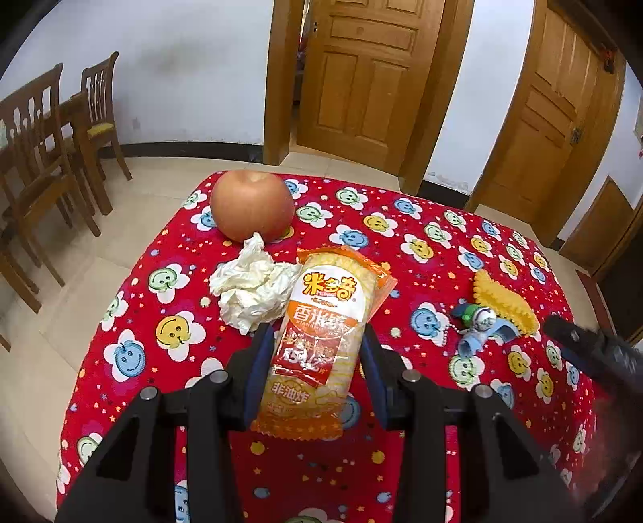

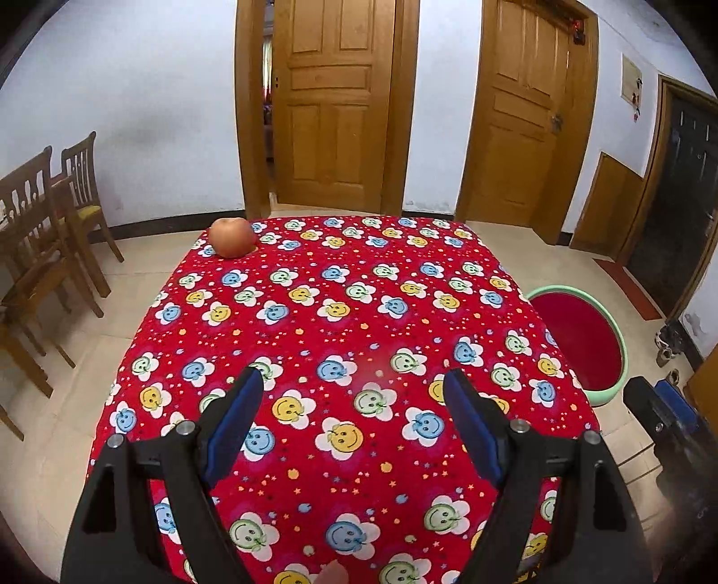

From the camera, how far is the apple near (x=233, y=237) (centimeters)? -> 38.3 centimetres
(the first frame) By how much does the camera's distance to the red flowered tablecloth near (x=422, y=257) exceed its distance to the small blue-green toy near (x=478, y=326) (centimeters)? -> 7.7 centimetres
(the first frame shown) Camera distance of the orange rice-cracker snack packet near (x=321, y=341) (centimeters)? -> 9.9 centimetres
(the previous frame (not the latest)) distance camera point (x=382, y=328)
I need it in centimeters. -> 17.7 centimetres
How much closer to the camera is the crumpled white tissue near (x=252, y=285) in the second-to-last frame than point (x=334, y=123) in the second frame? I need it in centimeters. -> 135.4 centimetres
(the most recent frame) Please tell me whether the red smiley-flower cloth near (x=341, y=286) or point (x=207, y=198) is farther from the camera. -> point (x=207, y=198)
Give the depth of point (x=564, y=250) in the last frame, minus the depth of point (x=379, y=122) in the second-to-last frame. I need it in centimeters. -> 39.5 centimetres
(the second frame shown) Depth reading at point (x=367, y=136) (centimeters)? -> 150.9 centimetres
